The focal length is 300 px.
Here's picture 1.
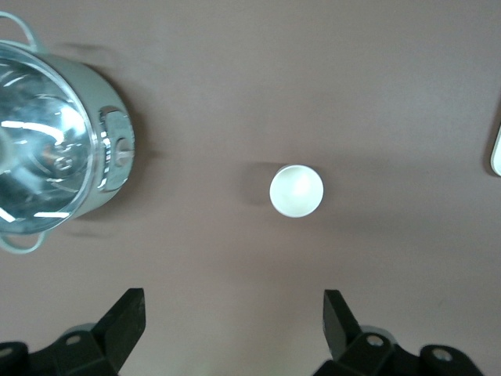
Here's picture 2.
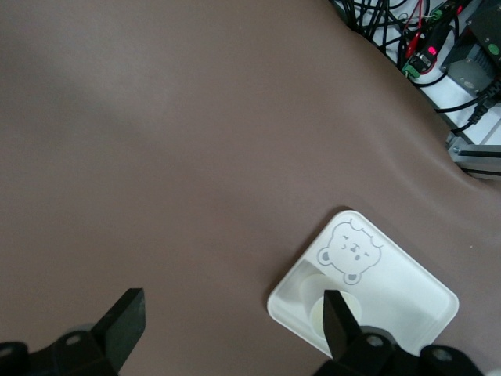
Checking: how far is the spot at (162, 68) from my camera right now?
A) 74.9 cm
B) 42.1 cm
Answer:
B
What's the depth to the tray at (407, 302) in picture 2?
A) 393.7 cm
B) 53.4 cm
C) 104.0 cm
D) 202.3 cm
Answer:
B
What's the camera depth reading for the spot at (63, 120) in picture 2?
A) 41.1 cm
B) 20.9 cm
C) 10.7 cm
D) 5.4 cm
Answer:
A
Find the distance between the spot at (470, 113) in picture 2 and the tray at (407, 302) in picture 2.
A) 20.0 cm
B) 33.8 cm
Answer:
B
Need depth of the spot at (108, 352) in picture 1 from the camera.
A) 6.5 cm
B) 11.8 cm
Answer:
B
